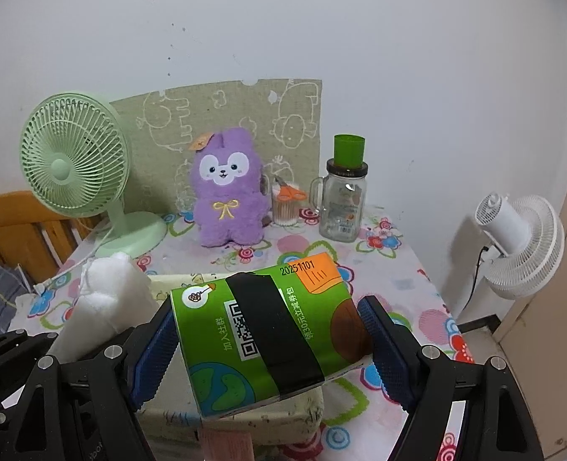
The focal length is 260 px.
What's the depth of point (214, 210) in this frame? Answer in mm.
approx. 434 mm
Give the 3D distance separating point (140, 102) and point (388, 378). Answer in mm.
approx. 586 mm
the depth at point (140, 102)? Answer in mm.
approx. 433 mm
